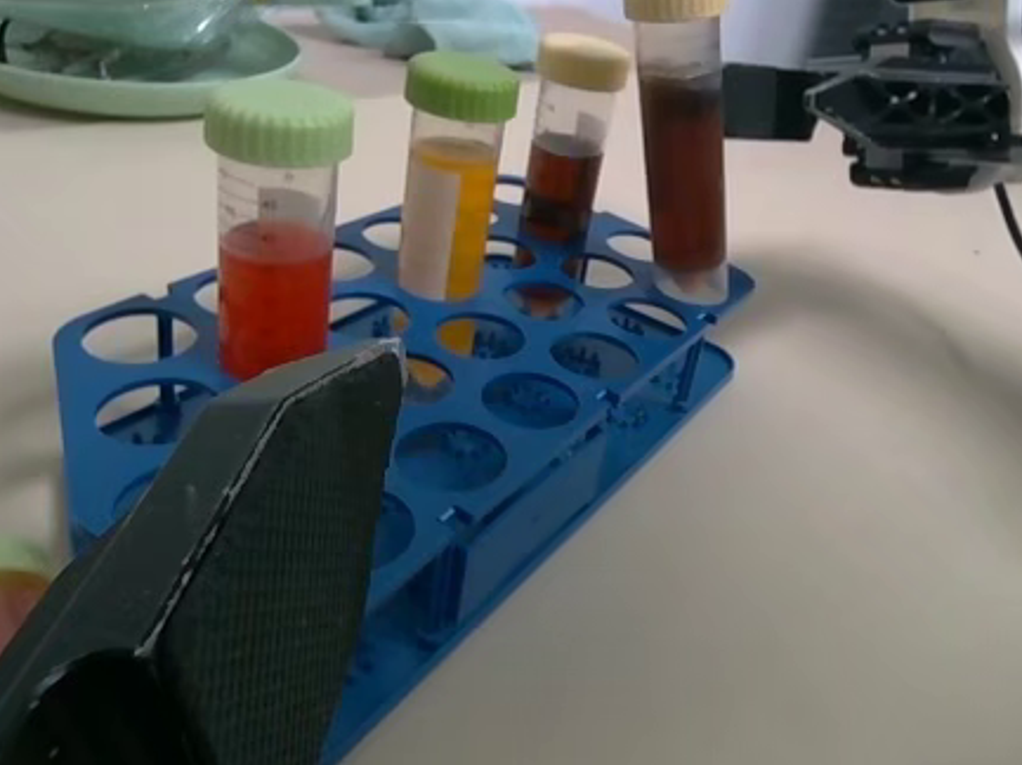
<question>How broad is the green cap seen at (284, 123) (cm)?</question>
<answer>3.4 centimetres</answer>
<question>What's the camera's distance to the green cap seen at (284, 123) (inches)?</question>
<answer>8.6 inches</answer>
